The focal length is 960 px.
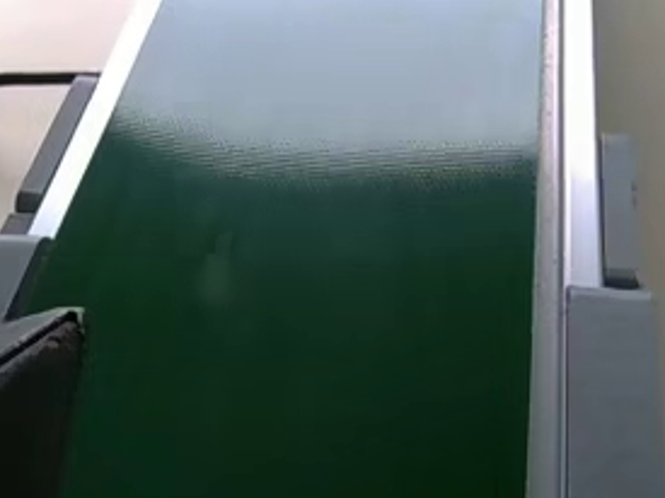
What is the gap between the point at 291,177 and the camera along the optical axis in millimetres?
175

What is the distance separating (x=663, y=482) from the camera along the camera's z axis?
12.9 centimetres

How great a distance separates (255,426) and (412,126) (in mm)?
67

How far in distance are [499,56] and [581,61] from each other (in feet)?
0.05

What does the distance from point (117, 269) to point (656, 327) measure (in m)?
0.09

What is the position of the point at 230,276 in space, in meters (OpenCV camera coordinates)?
(-0.017, 0.005, 0.162)

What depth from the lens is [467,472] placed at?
134 millimetres

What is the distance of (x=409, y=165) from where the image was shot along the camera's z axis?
174mm

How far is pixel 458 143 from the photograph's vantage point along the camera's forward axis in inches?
6.92

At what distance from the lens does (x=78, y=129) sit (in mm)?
192

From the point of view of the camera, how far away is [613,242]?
159 mm

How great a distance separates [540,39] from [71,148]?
9.5cm

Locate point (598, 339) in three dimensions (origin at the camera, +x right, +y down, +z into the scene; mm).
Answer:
(41, 14, 145)

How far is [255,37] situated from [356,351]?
0.08m

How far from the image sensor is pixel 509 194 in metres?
0.17

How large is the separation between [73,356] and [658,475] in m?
0.08

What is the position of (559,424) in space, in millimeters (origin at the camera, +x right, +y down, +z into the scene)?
(33, 25, 137)

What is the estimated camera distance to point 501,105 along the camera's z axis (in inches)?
7.10
